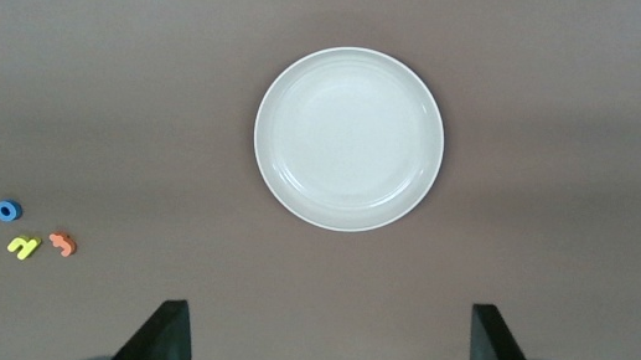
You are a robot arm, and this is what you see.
[INFO] range to the beige plate seen at (349, 138) from gripper tips: 14 in
